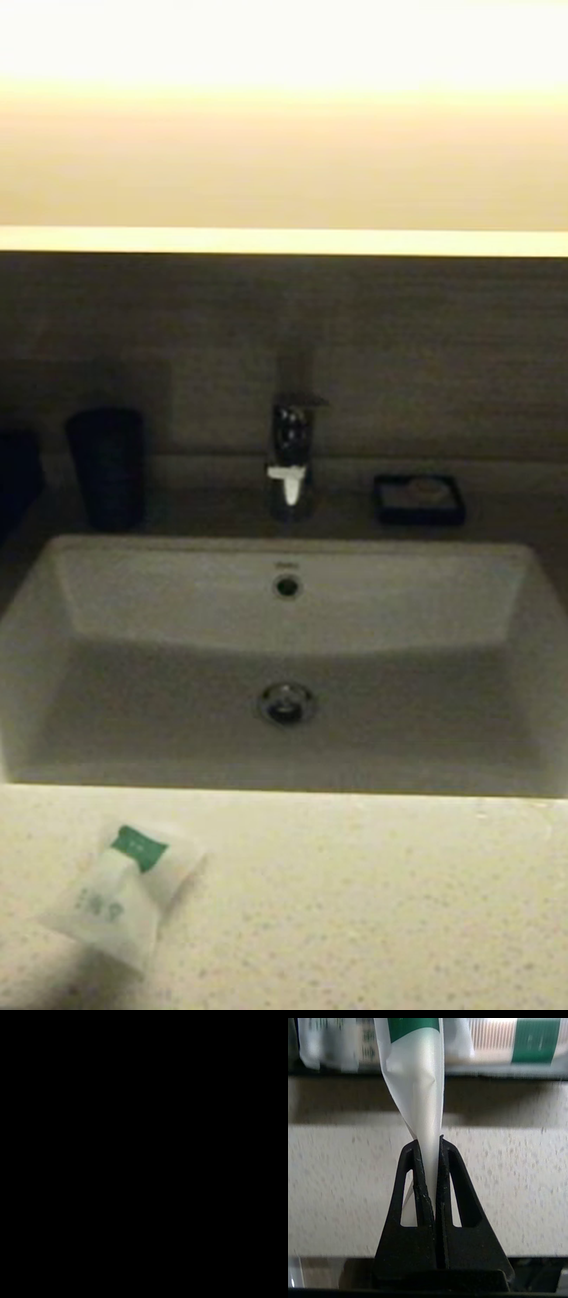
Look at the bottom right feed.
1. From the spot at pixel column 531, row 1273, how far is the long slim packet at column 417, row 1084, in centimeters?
Close to 46.4 cm.
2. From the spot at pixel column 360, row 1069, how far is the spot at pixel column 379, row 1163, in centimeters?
Close to 8.2 cm.
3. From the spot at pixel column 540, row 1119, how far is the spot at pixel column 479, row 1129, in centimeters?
Close to 5.3 cm.
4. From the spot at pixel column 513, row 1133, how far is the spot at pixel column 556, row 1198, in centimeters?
Close to 8.3 cm.
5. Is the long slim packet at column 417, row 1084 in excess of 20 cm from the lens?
Nope
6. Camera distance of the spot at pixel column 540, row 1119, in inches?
Around 8.9 in.
